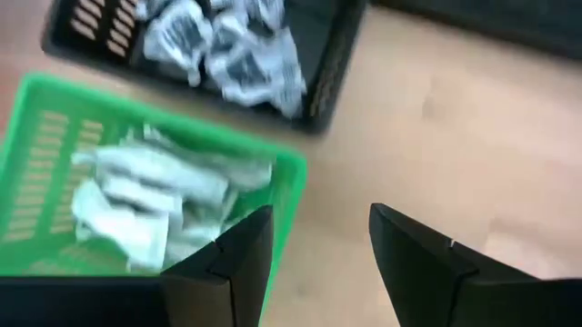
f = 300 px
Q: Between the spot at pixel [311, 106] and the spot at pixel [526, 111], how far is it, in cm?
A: about 14.2 cm
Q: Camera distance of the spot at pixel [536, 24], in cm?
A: about 18.3 cm
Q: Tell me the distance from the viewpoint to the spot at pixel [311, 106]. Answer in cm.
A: about 18.8 cm
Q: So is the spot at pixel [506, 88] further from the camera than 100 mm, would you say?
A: yes
